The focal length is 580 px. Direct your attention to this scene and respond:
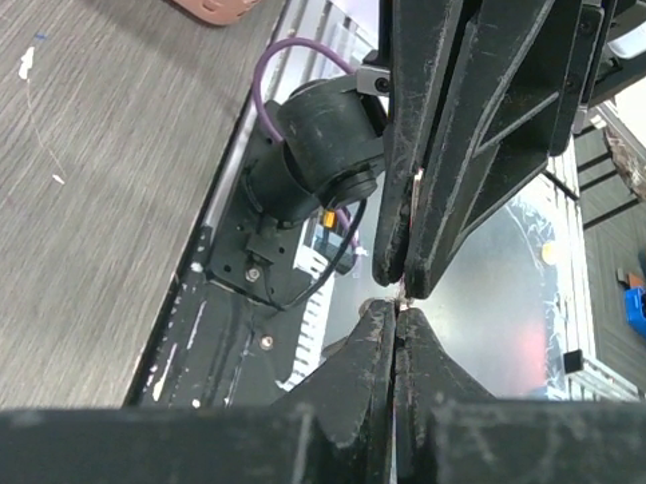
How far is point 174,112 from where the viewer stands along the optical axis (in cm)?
49.8

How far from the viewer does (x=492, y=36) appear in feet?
0.42

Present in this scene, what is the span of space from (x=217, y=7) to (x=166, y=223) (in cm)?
21.1

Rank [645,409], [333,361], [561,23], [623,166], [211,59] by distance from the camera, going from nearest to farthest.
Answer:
[645,409] → [333,361] → [561,23] → [211,59] → [623,166]

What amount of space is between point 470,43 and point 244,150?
40.9cm

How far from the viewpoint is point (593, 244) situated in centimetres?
288.0

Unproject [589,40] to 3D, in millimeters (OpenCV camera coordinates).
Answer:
(75, -57, 154)

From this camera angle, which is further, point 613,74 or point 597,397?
point 597,397

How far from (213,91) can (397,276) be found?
0.44 meters

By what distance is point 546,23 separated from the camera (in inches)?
5.92

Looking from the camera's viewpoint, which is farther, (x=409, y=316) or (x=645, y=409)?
(x=409, y=316)

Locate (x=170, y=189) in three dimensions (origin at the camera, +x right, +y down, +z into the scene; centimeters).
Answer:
(-11.6, -4.1, 46.7)

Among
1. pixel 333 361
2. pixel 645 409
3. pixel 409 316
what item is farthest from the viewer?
pixel 409 316

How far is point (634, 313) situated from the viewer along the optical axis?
2804mm

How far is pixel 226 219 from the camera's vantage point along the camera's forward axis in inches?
18.77

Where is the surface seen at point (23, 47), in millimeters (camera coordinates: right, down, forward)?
(-209, -137, 436)

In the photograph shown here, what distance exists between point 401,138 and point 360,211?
376mm

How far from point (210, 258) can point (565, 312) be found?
0.54m

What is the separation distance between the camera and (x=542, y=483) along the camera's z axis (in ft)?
0.10

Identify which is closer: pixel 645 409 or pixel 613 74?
pixel 645 409

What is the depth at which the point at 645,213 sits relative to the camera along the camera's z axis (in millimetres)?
3559

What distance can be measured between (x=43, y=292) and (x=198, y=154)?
16.9 centimetres

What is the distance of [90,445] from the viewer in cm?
3.5
